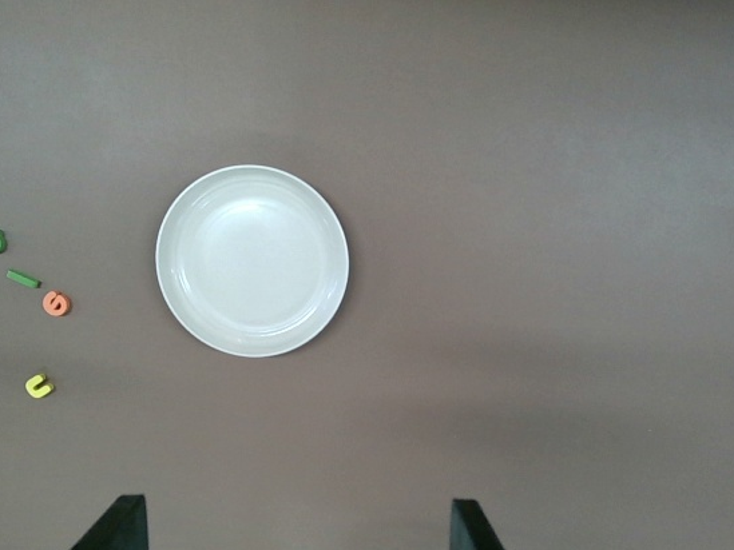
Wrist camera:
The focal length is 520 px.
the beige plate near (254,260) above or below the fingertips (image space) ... above
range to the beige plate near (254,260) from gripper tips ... 41.5 centimeters
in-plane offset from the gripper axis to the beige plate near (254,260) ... left by 7.4 centimeters / up by 8.0 centimeters
